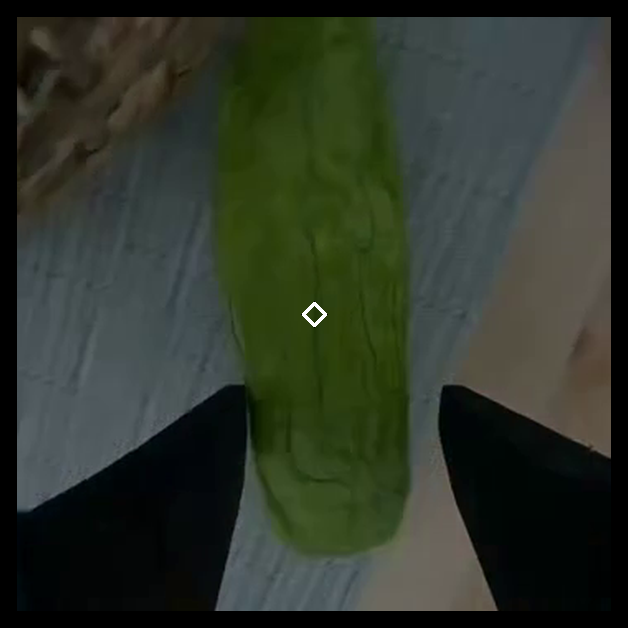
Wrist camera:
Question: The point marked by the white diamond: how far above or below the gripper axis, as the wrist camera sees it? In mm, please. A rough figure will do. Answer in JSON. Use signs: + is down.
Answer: {"down_mm": -18}

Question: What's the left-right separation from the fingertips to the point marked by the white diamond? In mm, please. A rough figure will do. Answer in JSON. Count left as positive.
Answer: {"left_mm": 7}

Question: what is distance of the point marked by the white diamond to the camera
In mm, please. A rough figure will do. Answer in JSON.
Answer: {"answer_mm": 111}

